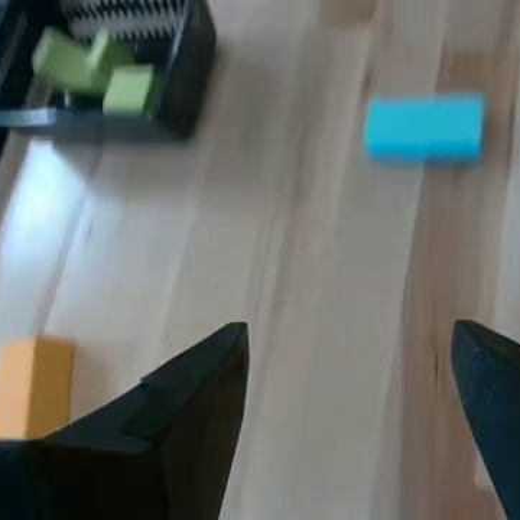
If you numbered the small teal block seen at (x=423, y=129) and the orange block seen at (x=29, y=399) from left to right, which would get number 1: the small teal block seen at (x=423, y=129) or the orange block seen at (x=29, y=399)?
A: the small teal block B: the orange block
B

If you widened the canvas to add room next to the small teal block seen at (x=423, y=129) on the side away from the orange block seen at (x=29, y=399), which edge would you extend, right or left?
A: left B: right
B

